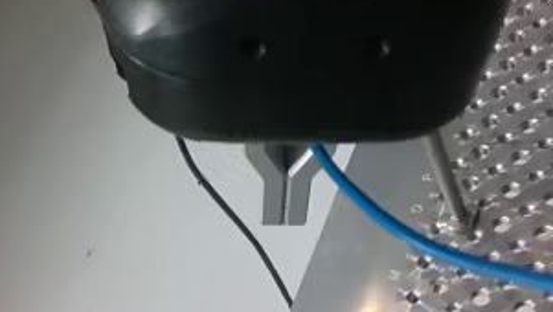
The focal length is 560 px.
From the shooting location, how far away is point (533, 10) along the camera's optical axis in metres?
0.349

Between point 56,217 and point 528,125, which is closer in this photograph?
point 528,125

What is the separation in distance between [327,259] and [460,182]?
8.4 cm

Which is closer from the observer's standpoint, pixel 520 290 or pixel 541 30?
pixel 520 290

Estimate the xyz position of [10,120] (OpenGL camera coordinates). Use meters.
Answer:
(-0.860, 0.116, -1.769)

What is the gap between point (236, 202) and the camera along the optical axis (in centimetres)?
123.6

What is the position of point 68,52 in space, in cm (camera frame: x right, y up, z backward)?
(-68.1, 34.1, -182.0)

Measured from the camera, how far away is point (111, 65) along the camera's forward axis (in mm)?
1685

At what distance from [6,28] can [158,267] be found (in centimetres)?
135.0

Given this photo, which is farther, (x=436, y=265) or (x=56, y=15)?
(x=56, y=15)

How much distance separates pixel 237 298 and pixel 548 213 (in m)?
0.906

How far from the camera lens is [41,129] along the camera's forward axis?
167.1cm

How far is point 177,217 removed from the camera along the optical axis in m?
1.286

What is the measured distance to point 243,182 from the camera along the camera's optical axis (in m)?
1.259

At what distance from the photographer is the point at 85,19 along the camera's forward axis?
6.156 feet

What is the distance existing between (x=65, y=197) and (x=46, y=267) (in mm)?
198

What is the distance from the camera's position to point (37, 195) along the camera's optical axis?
152.8 cm

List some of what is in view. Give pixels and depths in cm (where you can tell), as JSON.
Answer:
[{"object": "black wire", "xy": [236, 219]}, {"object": "cable", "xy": [438, 252]}, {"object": "thin post", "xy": [447, 178], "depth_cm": 26.2}]
